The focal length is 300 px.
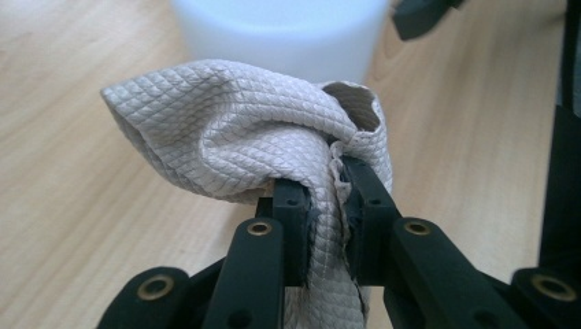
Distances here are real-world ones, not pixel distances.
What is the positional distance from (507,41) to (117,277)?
0.35 meters

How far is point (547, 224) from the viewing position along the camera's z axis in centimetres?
23.6

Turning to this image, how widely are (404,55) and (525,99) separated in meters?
0.10

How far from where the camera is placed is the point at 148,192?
0.19 metres

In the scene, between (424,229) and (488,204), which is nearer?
(424,229)

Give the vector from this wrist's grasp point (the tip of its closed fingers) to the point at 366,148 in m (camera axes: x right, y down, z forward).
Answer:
(0.015, -0.013, -0.018)

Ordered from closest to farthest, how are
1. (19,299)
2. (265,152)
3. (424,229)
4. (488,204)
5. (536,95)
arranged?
1. (424,229)
2. (265,152)
3. (19,299)
4. (488,204)
5. (536,95)

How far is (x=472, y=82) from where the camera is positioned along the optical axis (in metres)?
0.24

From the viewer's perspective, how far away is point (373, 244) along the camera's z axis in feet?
0.23

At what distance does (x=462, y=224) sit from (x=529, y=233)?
43 mm

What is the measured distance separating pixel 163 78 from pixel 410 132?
0.19 metres

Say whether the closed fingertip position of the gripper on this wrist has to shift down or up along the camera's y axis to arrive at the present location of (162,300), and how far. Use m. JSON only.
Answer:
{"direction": "down", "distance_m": 0.017}

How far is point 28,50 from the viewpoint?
0.24 meters

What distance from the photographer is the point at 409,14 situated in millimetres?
108

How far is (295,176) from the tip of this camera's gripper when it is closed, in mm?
32

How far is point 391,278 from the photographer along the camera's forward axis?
66 millimetres

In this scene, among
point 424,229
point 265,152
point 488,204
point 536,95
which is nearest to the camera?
point 424,229

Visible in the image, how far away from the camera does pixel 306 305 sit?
85mm

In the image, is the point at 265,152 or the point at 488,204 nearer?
the point at 265,152

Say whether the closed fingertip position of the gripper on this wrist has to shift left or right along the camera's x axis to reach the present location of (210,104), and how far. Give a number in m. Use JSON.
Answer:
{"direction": "left", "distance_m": 0.031}

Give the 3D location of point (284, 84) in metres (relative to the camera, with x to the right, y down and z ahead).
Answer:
(-0.002, -0.023, 0.083)

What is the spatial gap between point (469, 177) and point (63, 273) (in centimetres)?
26.0

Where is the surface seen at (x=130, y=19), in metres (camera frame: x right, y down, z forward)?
(-0.140, -0.127, 0.259)

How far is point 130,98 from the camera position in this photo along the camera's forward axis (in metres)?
0.08

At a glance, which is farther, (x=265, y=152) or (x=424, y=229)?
(x=265, y=152)

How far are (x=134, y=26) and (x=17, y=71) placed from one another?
0.309ft

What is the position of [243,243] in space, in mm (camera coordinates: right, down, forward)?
(-10, 16, 62)
